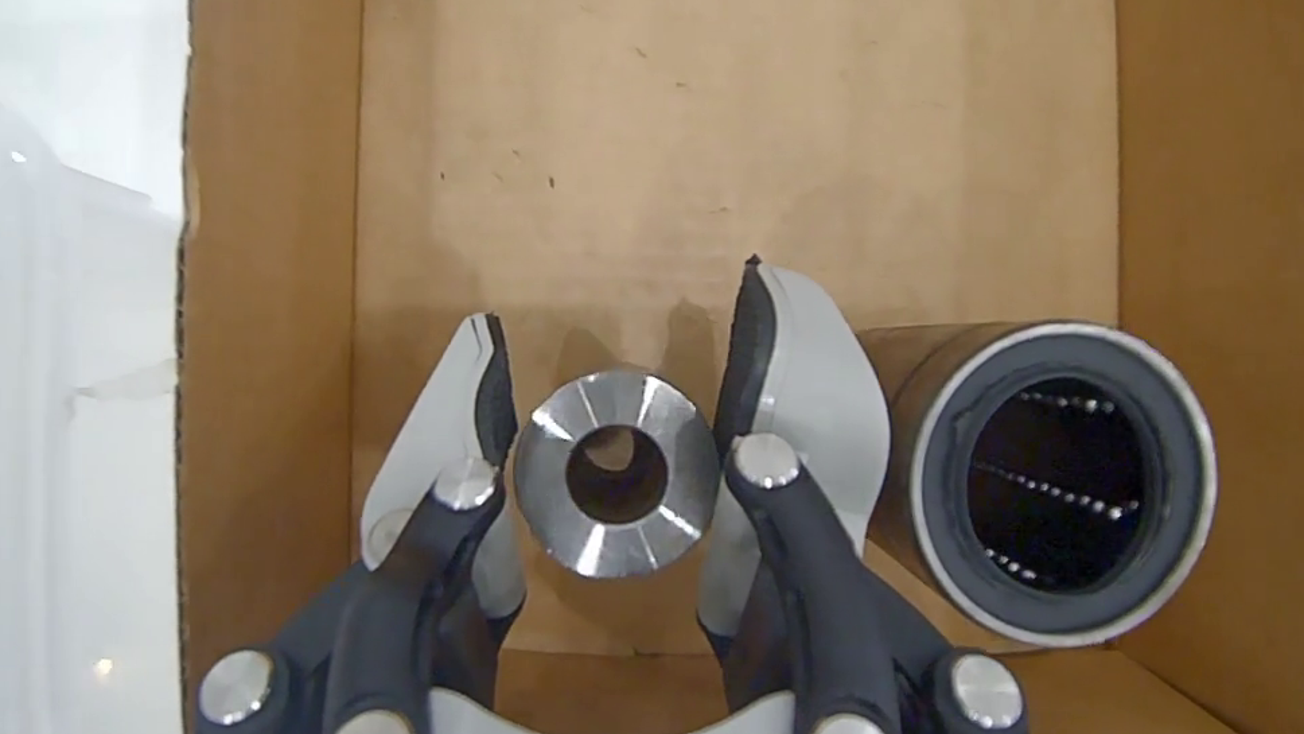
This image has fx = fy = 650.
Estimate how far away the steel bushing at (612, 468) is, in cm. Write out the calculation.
Actual size ≈ 3.7 cm
Edge pixels: (565, 385), (667, 566)
Size in pixels = sqrt((667 - 565)^2 + (566 - 385)^2) = 208 px
Distance = focal length * actual size / size in pixels = 650 * 3.7 / 208 = 11.6 cm
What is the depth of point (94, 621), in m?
0.169
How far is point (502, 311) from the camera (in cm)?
16.7
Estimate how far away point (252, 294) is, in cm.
11.9
